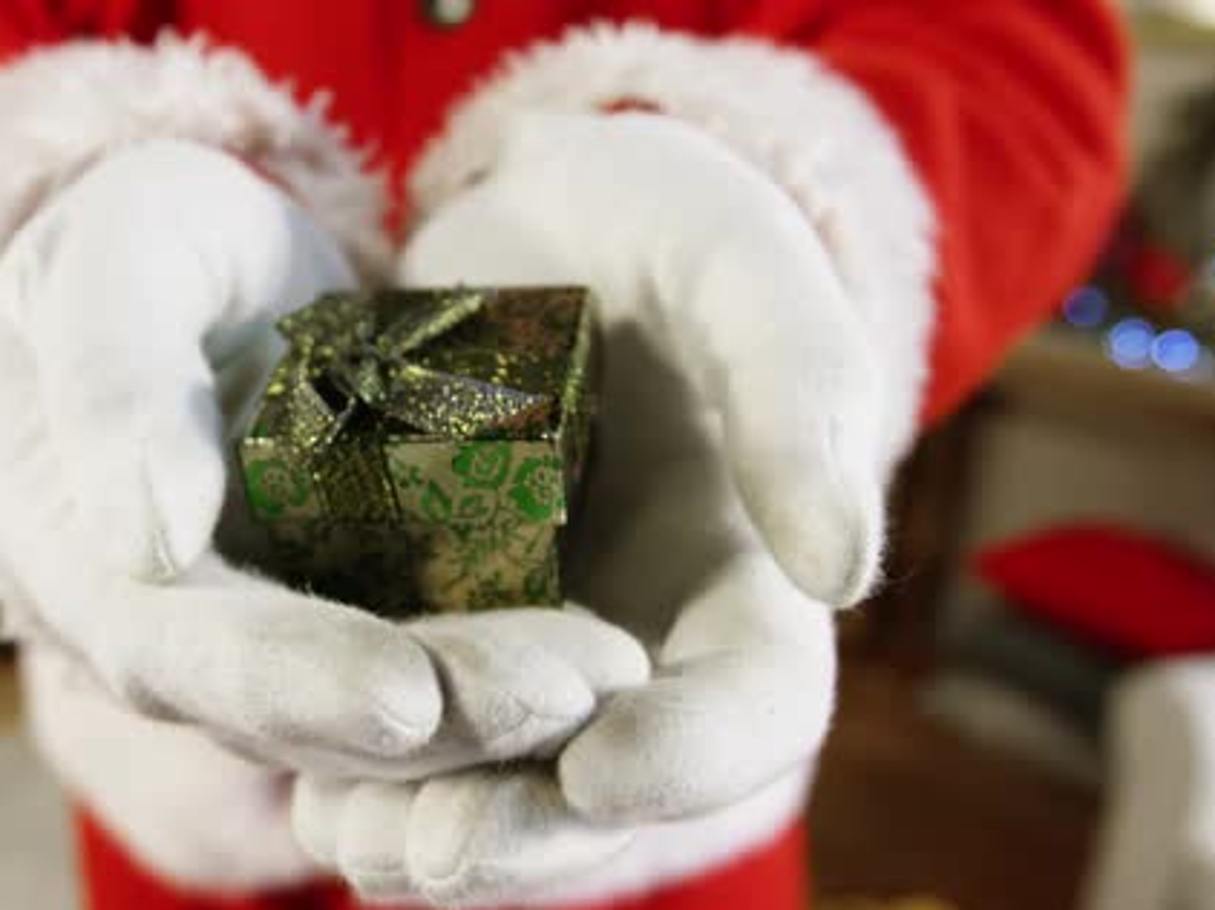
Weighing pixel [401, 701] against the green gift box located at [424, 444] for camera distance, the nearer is pixel [401, 701].
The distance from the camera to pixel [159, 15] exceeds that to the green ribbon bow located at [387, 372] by 0.12 m.
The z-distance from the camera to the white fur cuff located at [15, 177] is 0.36 m.
